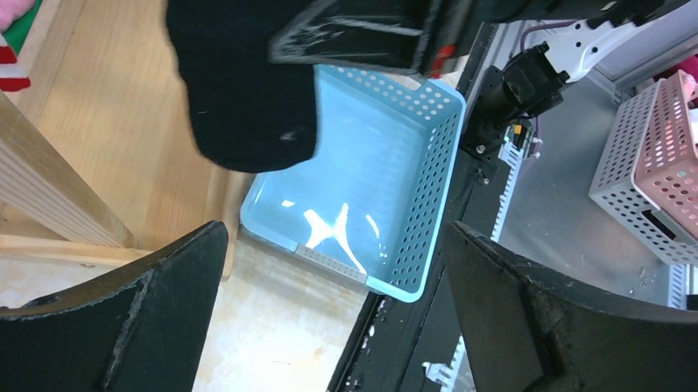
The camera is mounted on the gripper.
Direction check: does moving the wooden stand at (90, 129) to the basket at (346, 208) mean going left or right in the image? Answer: right
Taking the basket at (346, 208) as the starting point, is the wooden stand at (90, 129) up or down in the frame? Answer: up
